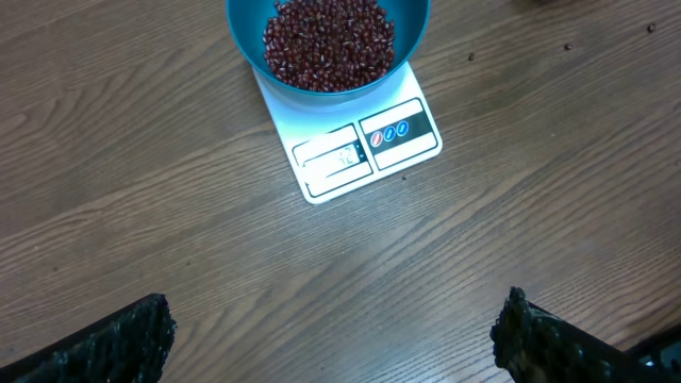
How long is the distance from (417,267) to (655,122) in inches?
12.15

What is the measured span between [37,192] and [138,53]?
18.4cm

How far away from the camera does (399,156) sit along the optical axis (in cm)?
35.5

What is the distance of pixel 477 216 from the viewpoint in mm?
363

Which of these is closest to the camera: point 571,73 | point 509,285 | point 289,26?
point 289,26

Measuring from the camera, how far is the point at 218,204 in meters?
0.363

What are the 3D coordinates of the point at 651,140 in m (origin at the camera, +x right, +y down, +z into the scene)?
(0.338, -0.056, 0.373)

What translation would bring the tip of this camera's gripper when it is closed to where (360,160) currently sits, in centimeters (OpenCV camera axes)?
(2.0, -6.7, 25.8)

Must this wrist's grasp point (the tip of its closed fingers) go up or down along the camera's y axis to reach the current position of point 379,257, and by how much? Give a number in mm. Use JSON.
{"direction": "down", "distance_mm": 34}

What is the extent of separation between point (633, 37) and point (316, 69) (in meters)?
0.365

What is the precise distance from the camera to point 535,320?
83mm

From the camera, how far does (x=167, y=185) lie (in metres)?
0.366

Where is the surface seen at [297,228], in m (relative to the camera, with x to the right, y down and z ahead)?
(-0.046, 0.037, 0.361)

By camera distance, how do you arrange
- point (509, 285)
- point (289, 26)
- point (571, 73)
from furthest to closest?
1. point (571, 73)
2. point (509, 285)
3. point (289, 26)

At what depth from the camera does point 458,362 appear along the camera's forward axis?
1.130 feet

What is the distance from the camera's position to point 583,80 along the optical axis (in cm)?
38.1

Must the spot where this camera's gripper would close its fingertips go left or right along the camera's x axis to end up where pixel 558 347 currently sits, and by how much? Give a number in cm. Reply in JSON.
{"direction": "right", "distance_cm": 4.8}

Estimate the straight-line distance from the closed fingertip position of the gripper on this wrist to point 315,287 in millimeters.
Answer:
267

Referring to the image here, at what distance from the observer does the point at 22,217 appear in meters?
0.361

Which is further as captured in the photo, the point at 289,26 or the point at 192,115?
the point at 192,115

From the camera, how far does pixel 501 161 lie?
0.370 meters

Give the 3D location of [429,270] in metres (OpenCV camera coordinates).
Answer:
(0.090, 0.080, 0.356)

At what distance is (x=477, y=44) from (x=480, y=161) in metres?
0.134

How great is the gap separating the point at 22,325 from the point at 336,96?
390mm

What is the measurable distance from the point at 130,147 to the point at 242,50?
0.620 feet

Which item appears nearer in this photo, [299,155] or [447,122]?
[299,155]
